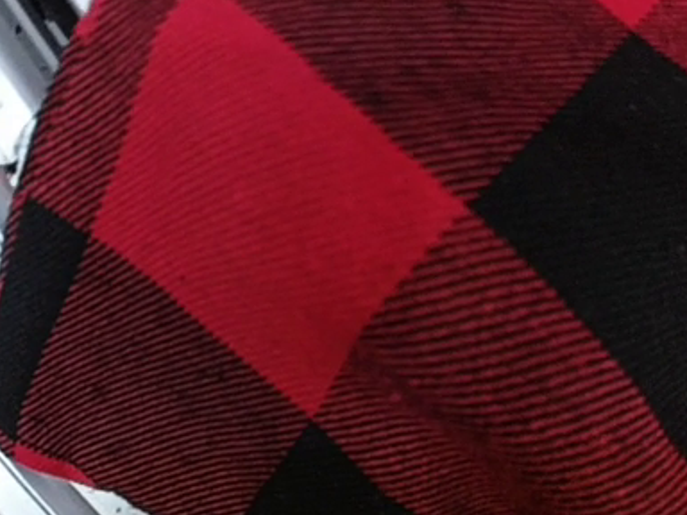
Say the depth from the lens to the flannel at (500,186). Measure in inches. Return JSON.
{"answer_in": 2}
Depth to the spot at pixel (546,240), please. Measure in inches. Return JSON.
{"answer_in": 2}
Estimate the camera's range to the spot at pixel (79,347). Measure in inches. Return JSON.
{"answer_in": 3}
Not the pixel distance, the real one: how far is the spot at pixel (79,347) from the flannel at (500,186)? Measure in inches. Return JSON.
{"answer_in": 2}
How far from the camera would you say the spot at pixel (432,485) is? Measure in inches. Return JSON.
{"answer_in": 3}
